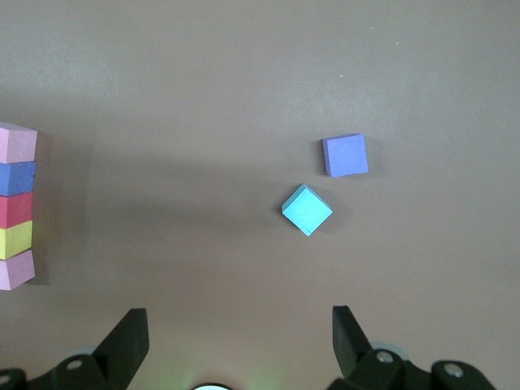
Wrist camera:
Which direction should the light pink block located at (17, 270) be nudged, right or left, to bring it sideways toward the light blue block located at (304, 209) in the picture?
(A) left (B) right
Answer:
(B)
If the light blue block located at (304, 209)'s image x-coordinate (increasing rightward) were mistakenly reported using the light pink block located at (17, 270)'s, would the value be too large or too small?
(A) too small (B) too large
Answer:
(A)
